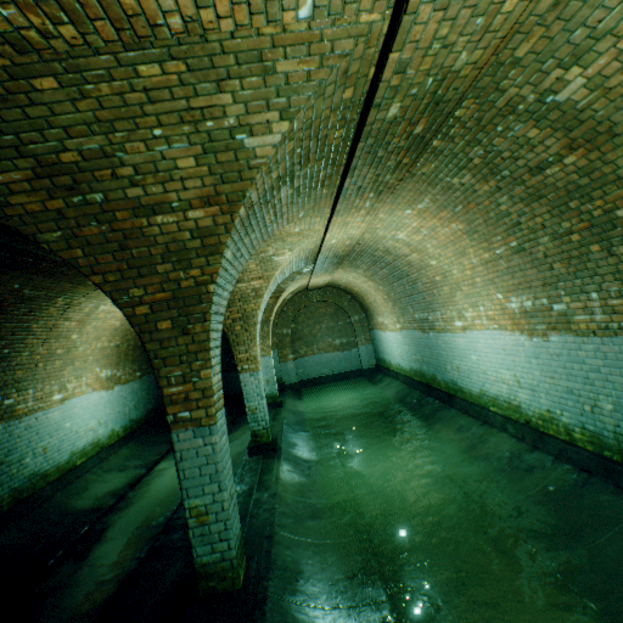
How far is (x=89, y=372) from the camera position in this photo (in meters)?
11.3

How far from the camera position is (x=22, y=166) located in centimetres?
285

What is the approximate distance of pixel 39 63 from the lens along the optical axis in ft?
7.31

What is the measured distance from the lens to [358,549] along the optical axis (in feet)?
16.9

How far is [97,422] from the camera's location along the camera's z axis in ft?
37.5

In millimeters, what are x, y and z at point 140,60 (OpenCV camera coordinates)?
(-1032, -1526, 2311)

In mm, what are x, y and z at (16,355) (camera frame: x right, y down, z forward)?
(-6055, 895, 8220)

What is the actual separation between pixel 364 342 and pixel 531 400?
12.4 meters

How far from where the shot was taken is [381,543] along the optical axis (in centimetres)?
543

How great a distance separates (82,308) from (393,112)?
9.00 m

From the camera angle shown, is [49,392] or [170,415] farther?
[49,392]

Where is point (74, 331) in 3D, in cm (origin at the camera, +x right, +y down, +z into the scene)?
(-595, 49, 1001)

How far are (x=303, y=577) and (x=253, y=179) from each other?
435 centimetres

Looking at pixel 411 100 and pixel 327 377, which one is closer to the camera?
pixel 411 100

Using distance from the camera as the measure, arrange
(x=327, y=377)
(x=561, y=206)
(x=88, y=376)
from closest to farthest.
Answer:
(x=561, y=206)
(x=88, y=376)
(x=327, y=377)

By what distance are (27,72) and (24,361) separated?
807 cm

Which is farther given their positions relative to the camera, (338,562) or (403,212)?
(403,212)

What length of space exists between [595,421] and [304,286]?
12892mm

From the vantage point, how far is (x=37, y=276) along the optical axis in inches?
275

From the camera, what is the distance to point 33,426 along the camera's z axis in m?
8.77

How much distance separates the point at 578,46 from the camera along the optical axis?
2644mm

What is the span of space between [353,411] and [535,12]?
1195cm

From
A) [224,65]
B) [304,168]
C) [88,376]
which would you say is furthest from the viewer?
[88,376]
